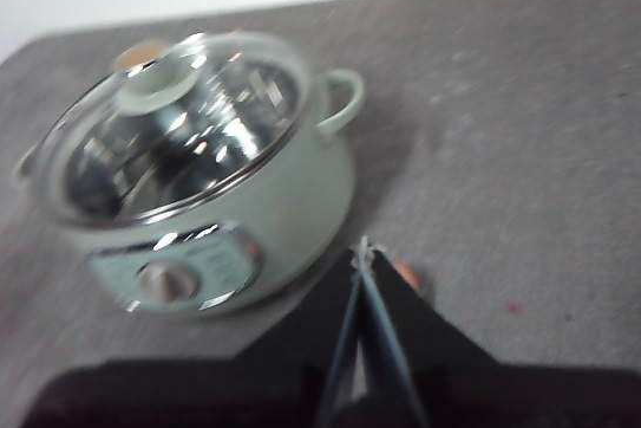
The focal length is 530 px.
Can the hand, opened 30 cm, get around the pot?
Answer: Yes
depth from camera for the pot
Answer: 35.7 cm
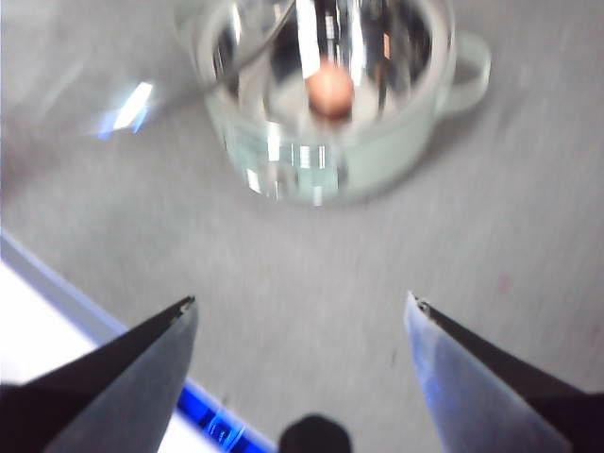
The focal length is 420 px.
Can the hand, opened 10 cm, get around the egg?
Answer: Yes
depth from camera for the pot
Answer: 35.6 cm
